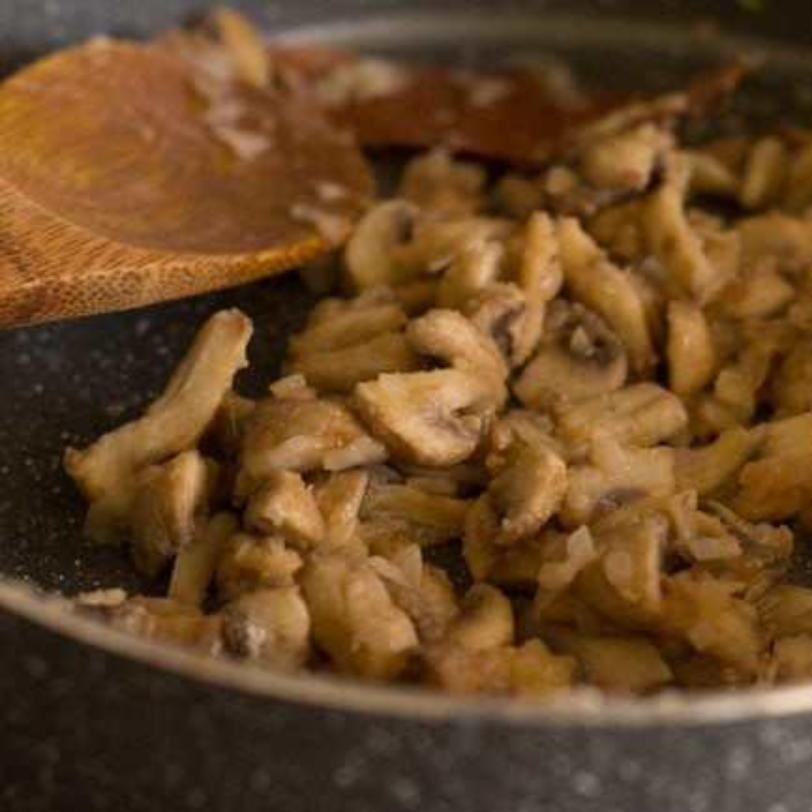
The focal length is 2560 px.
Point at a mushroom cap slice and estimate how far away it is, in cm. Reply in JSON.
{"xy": [428, 413], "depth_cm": 41.6}
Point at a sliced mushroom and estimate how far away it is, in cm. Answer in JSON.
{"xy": [160, 426], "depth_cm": 42.2}
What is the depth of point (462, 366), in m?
0.425
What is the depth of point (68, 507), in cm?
42.8
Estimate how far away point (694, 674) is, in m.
0.389
